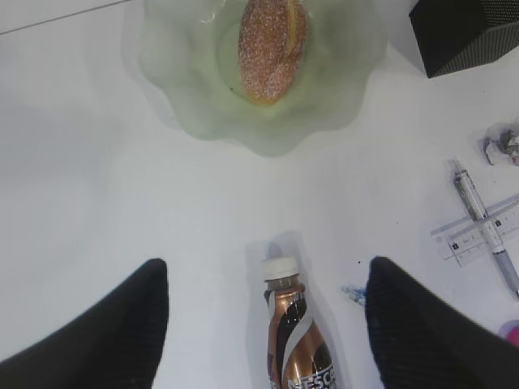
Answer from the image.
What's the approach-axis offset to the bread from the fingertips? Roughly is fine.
Still 266 millimetres.
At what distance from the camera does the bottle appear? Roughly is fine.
About 328 millimetres.
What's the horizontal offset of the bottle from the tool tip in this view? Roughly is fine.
Close to 30 millimetres right.
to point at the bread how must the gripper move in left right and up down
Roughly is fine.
Slide 7 millimetres right and 70 millimetres up.
